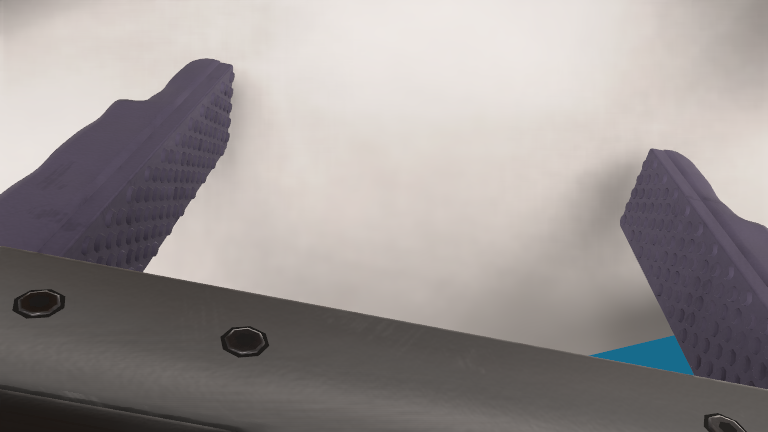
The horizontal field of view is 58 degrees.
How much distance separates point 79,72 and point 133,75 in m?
0.016

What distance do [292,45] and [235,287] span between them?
0.086m

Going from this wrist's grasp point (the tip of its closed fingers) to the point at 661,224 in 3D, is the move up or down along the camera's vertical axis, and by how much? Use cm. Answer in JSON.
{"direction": "down", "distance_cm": 2.0}

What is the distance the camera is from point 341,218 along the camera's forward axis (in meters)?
0.219

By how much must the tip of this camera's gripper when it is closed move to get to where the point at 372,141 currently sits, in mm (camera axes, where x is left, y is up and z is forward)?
(17, 4, 22)

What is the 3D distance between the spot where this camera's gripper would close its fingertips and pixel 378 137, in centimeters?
2.7

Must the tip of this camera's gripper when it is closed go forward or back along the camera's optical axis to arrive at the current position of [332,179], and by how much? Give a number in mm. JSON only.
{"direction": "forward", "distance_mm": 28}

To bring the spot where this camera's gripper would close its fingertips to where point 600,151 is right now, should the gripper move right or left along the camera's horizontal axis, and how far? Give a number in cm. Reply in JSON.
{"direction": "right", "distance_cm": 5.1}

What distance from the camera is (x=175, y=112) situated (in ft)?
0.469

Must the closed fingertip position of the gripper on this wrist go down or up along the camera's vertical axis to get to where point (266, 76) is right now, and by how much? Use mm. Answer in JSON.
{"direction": "up", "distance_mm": 22}

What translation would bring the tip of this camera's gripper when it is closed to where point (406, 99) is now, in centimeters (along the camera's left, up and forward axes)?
(0.7, 1.5, 1.6)

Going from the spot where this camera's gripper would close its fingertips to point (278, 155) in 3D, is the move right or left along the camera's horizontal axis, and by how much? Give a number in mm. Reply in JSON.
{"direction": "left", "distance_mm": 46}

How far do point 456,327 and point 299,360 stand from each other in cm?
17.4

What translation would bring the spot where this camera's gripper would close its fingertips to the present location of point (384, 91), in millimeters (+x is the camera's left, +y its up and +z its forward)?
(13, 18, 15)

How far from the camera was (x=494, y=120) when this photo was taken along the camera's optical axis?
0.202 m

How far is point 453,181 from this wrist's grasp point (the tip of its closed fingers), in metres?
0.029

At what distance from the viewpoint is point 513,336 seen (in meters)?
0.239

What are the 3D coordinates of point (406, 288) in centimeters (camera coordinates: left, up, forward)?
(-0.8, -2.4, 23.1)

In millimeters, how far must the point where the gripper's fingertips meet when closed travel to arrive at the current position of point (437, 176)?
28

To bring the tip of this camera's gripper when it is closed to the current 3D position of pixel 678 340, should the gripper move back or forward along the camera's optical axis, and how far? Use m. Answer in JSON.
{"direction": "back", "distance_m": 0.038}
